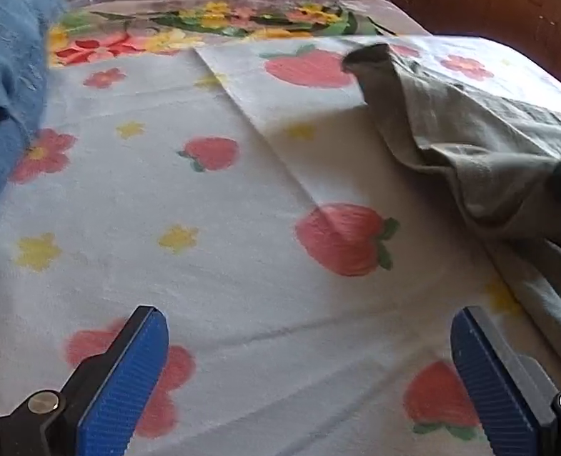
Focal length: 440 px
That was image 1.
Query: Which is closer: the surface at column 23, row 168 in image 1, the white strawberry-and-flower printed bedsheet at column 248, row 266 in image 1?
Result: white strawberry-and-flower printed bedsheet at column 248, row 266 in image 1
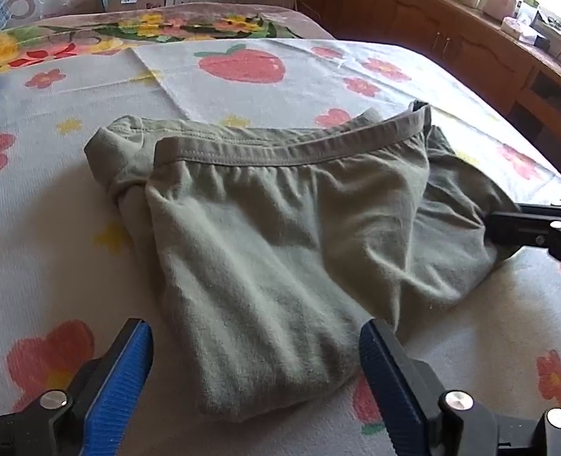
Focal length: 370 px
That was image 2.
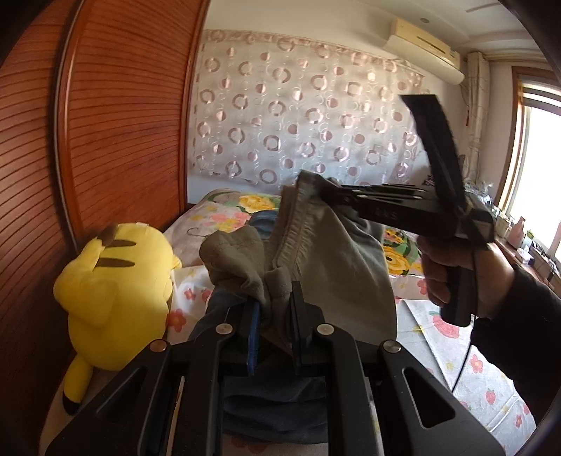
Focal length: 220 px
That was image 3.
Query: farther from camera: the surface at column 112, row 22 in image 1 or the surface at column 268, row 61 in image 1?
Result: surface at column 112, row 22 in image 1
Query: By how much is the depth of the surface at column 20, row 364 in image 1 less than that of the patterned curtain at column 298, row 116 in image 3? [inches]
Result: 58.2
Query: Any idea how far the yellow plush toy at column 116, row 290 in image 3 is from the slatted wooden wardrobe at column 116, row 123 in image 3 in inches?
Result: 19.2
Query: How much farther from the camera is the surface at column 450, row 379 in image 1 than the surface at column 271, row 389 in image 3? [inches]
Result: 1.7
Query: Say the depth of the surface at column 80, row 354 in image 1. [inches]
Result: 6.3
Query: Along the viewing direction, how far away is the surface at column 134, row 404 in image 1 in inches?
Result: 3.6
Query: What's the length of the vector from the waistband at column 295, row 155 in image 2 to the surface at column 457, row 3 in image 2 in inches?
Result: 64.2
